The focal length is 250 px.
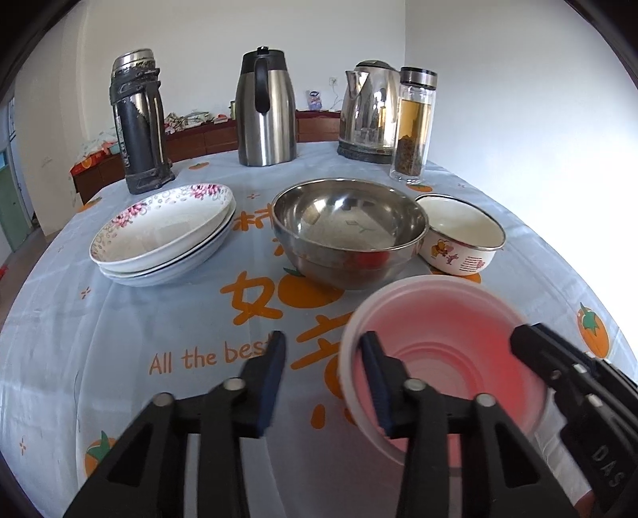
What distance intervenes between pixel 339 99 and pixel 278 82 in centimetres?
219.2

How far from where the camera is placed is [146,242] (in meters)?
0.246

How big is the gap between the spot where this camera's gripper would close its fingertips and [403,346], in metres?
0.056

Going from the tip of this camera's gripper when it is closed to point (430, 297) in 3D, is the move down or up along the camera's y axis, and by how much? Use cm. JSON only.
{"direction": "up", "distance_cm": 2.1}

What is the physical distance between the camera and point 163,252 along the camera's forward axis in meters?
0.161

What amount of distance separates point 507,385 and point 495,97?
1925mm

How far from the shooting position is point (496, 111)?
1.079m

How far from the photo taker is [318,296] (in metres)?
0.198

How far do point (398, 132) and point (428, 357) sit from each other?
1.278 ft

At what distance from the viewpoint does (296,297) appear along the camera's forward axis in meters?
0.197

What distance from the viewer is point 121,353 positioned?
14.3 centimetres

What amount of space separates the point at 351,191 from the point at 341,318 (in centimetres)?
12.4

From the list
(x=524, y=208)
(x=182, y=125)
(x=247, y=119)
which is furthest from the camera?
(x=182, y=125)

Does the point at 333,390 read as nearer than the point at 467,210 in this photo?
Yes

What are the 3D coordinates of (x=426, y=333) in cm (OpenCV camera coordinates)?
(6.8, 3.8, 14.5)

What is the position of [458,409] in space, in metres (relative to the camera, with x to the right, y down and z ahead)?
(0.044, 0.044, 0.062)

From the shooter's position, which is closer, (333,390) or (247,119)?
(333,390)

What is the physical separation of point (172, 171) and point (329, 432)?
624 millimetres

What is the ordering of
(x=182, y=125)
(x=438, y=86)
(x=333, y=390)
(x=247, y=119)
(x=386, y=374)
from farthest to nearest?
(x=182, y=125) → (x=438, y=86) → (x=247, y=119) → (x=333, y=390) → (x=386, y=374)

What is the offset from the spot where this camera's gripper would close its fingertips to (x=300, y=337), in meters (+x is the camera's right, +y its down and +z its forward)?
(-0.014, 0.010, 0.038)

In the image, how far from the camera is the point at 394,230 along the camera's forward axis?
207mm

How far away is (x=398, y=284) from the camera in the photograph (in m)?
0.133

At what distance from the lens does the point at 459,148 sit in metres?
1.579

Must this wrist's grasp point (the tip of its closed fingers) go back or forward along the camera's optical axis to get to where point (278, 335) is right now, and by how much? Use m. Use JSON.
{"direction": "back", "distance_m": 0.020}

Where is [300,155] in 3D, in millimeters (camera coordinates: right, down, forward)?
(-50, -277, 523)

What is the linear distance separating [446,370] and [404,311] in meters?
0.055

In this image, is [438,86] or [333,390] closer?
[333,390]
